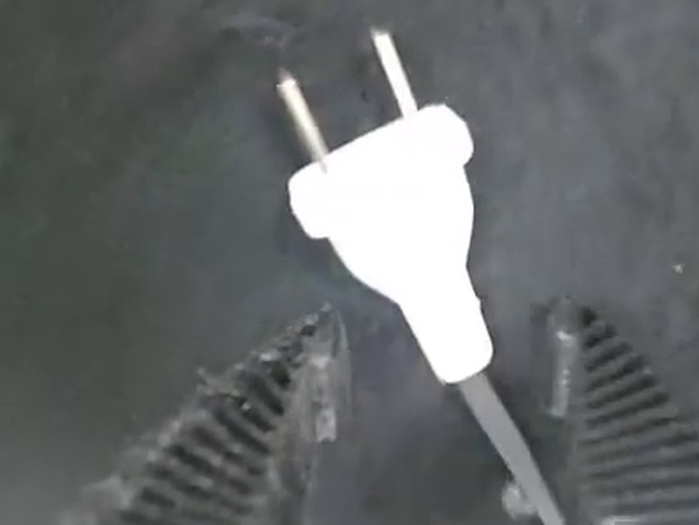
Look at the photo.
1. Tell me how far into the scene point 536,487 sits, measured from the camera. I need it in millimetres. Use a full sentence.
Seen from the camera, point 536,487 lies at a depth of 134 millimetres.
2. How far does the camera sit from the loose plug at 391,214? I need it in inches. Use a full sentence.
From where the picture was taken, the loose plug at 391,214 is about 4.5 inches away.
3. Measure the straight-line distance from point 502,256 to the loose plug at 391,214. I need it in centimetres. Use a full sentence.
The actual distance between point 502,256 and the loose plug at 391,214 is close to 1.8 centimetres.
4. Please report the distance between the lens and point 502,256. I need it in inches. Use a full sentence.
Relative to the camera, point 502,256 sits at a depth of 4.6 inches.
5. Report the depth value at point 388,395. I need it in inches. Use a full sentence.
Seen from the camera, point 388,395 lies at a depth of 5.0 inches.
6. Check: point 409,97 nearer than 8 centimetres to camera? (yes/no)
No.
